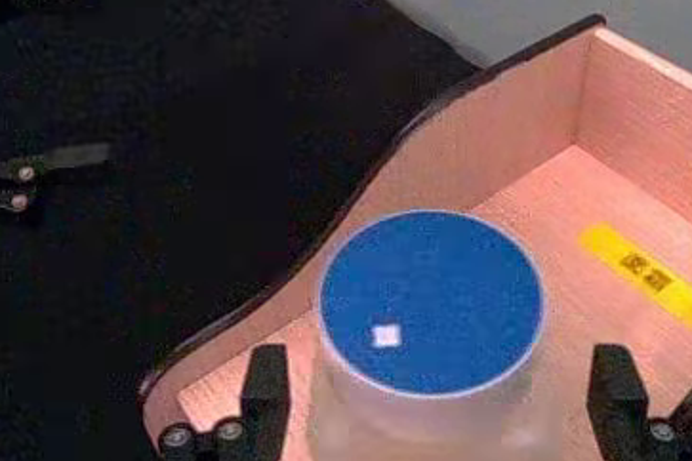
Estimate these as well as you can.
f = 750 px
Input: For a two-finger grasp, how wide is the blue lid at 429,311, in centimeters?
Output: 4.9 centimeters
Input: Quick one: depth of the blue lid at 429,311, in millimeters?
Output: 163 millimeters
